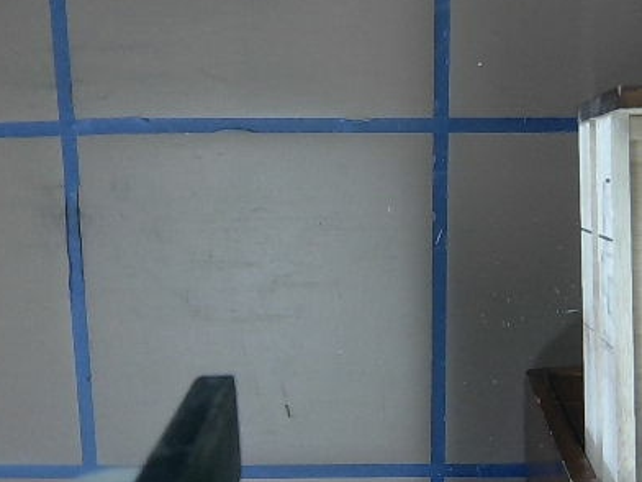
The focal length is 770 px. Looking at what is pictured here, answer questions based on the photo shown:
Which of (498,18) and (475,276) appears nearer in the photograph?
(498,18)

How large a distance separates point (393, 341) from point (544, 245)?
0.389 feet

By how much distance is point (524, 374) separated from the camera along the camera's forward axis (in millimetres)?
506

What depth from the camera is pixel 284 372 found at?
52.4cm

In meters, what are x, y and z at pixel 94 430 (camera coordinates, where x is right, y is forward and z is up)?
(-0.152, 0.547, -0.127)

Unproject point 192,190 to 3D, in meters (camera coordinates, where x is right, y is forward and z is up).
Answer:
(-0.082, 0.506, 0.033)

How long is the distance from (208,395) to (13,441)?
0.469 m

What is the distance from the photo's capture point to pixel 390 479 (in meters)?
0.532

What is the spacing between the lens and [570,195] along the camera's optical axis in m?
0.480

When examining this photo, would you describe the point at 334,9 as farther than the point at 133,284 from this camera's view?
No

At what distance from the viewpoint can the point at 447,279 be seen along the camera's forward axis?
1.639ft

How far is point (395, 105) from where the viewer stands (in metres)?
0.481

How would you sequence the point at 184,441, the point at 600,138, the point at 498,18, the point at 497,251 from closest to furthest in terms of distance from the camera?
1. the point at 184,441
2. the point at 600,138
3. the point at 498,18
4. the point at 497,251

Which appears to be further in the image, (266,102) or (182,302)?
(182,302)

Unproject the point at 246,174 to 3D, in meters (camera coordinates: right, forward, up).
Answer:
(-0.047, 0.500, 0.043)

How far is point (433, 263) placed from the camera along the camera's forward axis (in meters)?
0.498

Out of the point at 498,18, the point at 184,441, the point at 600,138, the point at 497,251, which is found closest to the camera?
the point at 184,441

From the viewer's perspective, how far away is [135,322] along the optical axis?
0.528m

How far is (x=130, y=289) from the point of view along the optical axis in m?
0.524

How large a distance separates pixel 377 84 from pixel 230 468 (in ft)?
1.207

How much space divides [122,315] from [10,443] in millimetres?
121

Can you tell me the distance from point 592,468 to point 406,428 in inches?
6.52

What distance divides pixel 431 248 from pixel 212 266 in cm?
14.4
